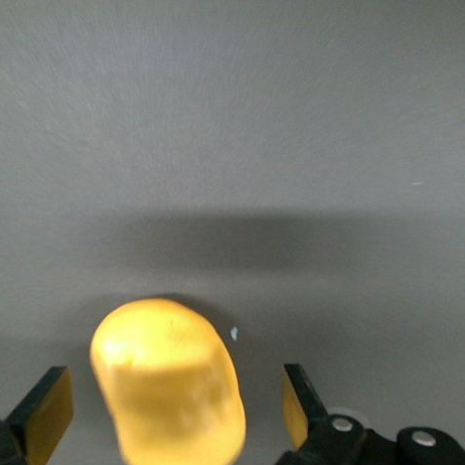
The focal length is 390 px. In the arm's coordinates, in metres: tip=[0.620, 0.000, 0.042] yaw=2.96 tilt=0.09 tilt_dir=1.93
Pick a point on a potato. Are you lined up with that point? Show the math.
Potato: at (167, 386)
Going straight down, the gripper lands at: (178, 388)
Gap right in the image: about -0.004 m
Gap up in the image: about 0.001 m
Image right, in the arm's axes = (cos(yaw), sin(yaw)) = (cos(2.96), sin(2.96)) = (-0.984, 0.181)
Image up, in the arm's axes = (-sin(yaw), cos(yaw)) = (-0.181, -0.984)
Move = gap right * image right + gap up * image up = -0.004 * (-0.984, 0.181) + 0.001 * (-0.181, -0.984) = (0.004, -0.002) m
New position = tip + move = (0.620, 0.000) + (0.004, -0.002) = (0.624, -0.002) m
Length of the move = sqrt(0.004^2 + (-0.002)^2) = 0.004 m
Lined up (within 0.02 m)? 0.004 < 0.02, so yes
